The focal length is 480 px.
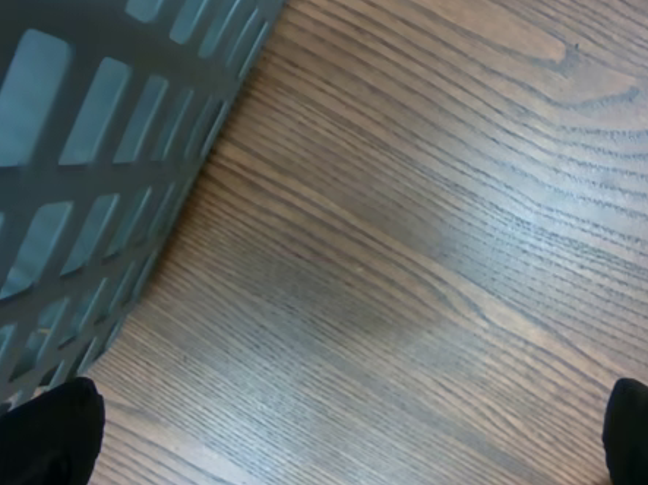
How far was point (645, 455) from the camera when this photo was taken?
0.241 feet

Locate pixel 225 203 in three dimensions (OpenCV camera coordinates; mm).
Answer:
(-52, -21, 256)

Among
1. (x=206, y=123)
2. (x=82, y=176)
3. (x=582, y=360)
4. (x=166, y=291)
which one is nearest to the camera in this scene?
(x=82, y=176)

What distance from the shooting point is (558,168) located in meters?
0.230

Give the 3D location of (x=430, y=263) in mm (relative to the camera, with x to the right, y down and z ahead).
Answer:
(56, 11, 245)

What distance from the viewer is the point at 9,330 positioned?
0.139m

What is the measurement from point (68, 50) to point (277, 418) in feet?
0.718

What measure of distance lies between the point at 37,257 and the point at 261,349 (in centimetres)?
14.5

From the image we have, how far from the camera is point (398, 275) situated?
0.815 ft

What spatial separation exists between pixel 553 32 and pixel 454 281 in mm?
131

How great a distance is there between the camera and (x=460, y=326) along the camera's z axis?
0.812 ft

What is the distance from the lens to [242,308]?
0.263 metres

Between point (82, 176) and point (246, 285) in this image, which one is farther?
point (246, 285)

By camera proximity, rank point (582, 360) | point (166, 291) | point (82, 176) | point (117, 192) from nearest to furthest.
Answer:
1. point (82, 176)
2. point (117, 192)
3. point (582, 360)
4. point (166, 291)

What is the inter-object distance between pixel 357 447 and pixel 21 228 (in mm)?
210

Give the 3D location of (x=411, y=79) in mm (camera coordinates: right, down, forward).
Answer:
(44, -81, 234)

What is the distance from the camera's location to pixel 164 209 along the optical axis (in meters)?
0.224

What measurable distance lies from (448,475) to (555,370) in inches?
3.26

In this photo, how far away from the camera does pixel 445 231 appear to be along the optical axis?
24.2 cm

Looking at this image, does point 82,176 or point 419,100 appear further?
point 419,100

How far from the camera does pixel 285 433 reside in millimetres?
270

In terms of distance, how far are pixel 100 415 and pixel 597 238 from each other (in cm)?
22.9

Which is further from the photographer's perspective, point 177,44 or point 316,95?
point 316,95
